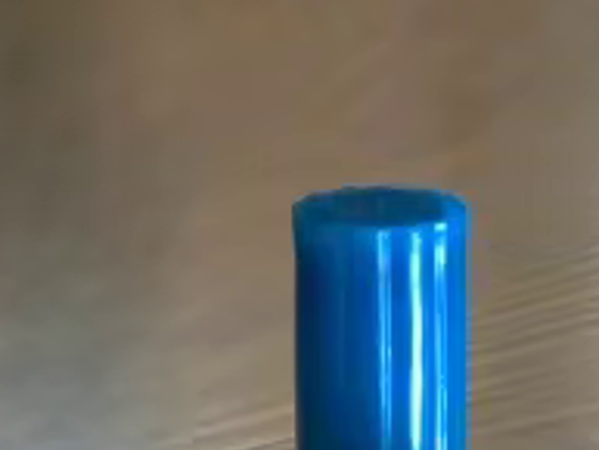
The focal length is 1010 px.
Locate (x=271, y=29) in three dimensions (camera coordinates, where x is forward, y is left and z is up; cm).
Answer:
(12.0, 0.3, 2.3)

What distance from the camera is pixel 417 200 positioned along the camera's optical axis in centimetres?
8.3

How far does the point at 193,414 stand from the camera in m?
0.135

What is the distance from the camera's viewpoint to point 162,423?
0.136 meters

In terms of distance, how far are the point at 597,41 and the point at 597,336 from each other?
0.126ft

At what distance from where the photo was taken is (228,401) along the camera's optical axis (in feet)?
0.441

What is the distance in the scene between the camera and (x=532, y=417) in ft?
0.436

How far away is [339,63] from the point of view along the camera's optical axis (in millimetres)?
120

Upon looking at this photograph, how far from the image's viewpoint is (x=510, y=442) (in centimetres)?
13.4

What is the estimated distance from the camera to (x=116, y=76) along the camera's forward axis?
0.122 metres

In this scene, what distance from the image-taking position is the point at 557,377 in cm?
13.1

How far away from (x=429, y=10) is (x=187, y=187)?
3.7 centimetres

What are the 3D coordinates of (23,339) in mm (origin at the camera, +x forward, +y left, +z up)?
(133, 35, -15)

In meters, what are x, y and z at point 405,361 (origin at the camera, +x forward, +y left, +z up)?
(0.080, -0.009, -0.011)

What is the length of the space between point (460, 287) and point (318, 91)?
4.7 cm
